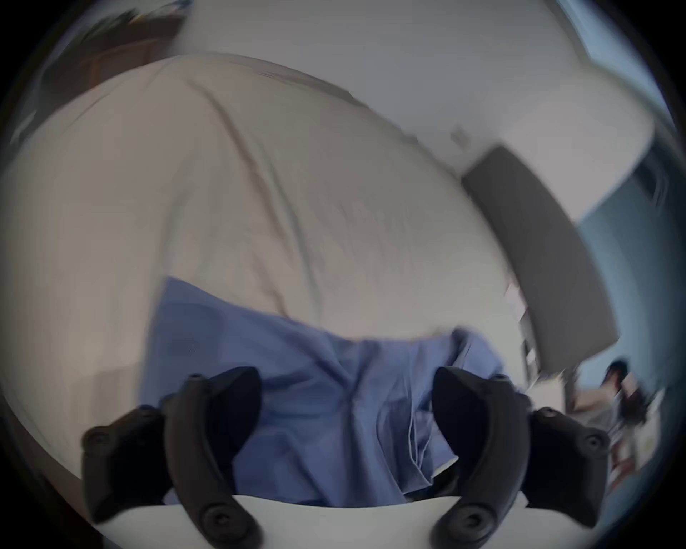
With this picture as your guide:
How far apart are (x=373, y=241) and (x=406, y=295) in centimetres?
8.1

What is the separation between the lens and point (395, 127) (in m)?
0.93

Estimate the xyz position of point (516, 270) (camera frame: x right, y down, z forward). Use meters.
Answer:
(0.972, -0.028, 0.871)

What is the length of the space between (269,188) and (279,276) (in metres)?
0.11

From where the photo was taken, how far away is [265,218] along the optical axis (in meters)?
0.18

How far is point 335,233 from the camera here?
8.90 inches

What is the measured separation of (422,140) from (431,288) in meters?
1.36

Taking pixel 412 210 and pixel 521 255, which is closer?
pixel 412 210

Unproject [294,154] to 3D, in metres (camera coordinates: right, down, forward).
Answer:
(-0.071, -0.176, 0.259)

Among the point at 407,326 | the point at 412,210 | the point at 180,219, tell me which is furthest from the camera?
the point at 412,210

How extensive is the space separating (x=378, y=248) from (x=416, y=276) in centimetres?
7.4

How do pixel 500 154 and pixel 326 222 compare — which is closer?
pixel 326 222

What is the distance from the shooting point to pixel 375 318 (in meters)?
0.20

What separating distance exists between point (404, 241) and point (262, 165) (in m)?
0.23

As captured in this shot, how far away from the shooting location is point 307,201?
22.5cm

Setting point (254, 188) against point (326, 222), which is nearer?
point (254, 188)

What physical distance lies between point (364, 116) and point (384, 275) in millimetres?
770

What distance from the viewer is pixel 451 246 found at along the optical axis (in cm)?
44.0

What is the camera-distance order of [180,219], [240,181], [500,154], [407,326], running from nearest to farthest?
[180,219], [240,181], [407,326], [500,154]

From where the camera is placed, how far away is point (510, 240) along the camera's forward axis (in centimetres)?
93.7

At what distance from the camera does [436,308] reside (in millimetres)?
279

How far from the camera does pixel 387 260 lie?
0.26 meters

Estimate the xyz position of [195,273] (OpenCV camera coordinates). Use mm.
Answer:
(-110, -2, 126)
